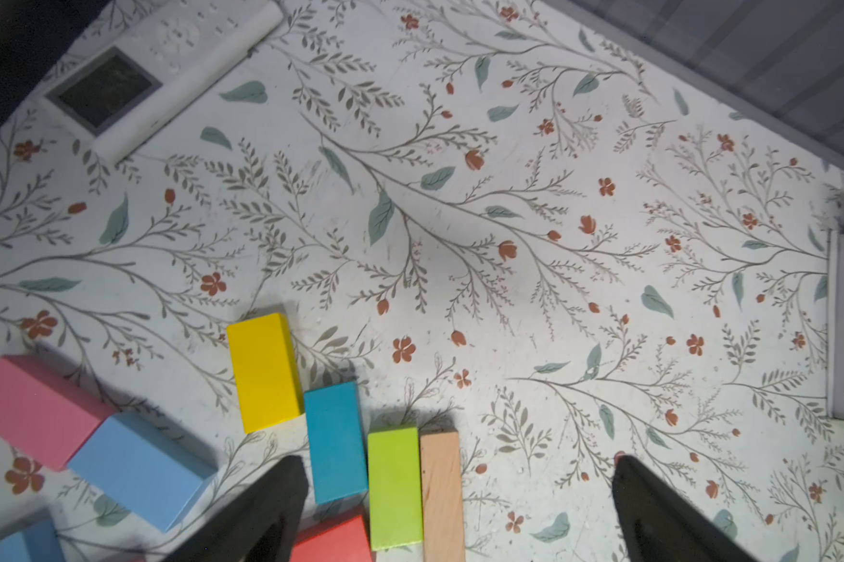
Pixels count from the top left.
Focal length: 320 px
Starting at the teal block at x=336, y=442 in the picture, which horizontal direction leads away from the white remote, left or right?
Right.
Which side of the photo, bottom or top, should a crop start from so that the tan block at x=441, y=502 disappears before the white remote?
Bottom.
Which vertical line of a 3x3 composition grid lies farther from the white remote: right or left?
Right.
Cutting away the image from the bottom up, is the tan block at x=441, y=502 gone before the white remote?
Yes.
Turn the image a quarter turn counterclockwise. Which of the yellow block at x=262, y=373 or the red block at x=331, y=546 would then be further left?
The yellow block.
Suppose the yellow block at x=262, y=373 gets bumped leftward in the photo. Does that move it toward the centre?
No.
